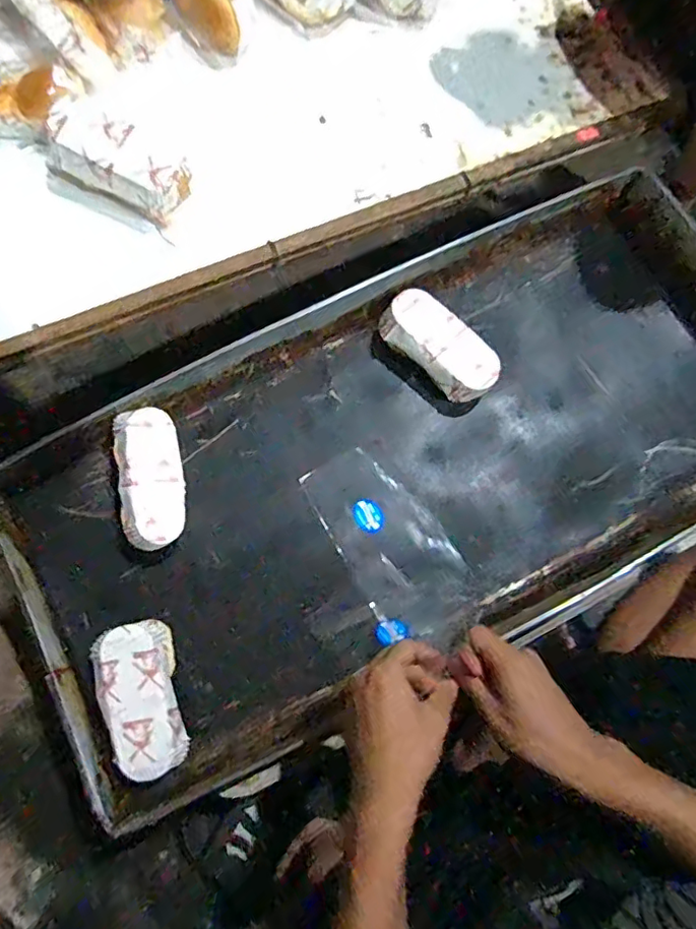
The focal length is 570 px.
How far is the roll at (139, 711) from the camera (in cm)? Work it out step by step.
Edge pixels: (126, 623), (152, 782)
Physical size ≈ 15.5 cm
Size in pixels = √((152 - 126)² + (782 - 623)²) = 161 px
Depth = focal length × physical size / size in pixels = 570 × 15.5 / 161 = 54.9 cm
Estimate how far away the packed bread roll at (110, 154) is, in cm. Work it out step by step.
Edge pixels: (48, 117), (190, 194)
Physical size ≈ 15.5 cm
Size in pixels = √((190 - 48)² + (194 - 117)²) = 162 px
Depth = focal length × physical size / size in pixels = 570 × 15.5 / 162 = 54.5 cm
